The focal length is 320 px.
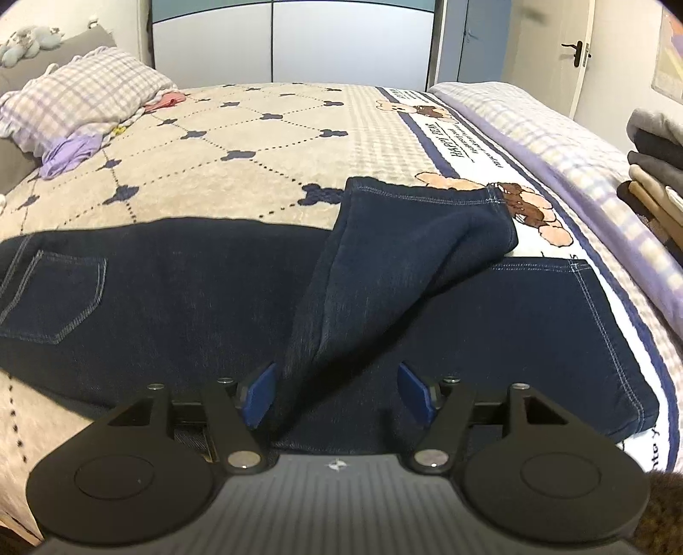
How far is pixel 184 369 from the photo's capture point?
184 mm

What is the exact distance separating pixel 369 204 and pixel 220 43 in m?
1.699

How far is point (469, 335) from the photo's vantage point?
0.224 meters

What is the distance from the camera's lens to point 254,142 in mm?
526

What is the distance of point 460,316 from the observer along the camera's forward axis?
23.6 cm

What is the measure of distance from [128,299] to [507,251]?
13.77 inches

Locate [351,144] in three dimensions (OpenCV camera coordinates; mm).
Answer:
(26, -258, 523)

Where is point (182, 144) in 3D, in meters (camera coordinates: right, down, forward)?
(-0.308, -0.289, 0.531)

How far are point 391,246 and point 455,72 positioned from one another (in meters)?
3.614

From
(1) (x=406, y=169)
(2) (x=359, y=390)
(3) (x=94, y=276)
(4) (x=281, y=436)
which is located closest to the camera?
(4) (x=281, y=436)

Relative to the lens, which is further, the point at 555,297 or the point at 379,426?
the point at 555,297

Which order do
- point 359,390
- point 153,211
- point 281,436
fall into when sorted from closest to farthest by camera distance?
1. point 281,436
2. point 359,390
3. point 153,211

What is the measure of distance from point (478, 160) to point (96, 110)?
97.0 centimetres

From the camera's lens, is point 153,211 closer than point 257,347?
No

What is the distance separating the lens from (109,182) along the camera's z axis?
1.373ft

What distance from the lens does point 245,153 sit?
48.4 cm

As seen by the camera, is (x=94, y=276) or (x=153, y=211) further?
(x=153, y=211)

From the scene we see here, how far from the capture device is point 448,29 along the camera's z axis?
2377mm

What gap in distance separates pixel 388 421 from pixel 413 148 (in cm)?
50.8

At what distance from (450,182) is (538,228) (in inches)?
5.66

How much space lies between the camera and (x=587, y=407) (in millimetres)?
177

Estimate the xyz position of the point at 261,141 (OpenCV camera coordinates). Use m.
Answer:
(-0.140, -0.276, 0.534)

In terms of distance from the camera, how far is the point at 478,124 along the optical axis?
2.406 feet
